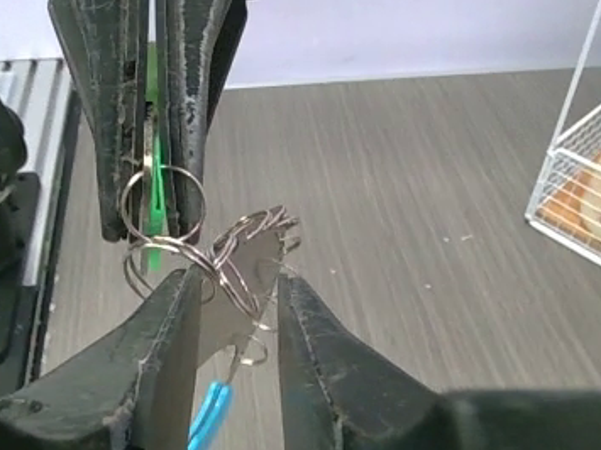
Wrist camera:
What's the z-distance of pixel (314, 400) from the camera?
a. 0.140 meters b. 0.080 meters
b
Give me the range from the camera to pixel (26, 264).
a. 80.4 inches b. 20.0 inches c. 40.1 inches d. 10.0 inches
b
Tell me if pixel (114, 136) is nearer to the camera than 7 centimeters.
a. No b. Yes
a
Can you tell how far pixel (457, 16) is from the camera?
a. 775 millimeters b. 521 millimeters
a
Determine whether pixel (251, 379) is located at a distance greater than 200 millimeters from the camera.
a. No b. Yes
b
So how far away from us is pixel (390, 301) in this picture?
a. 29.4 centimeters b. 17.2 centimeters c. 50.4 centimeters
c
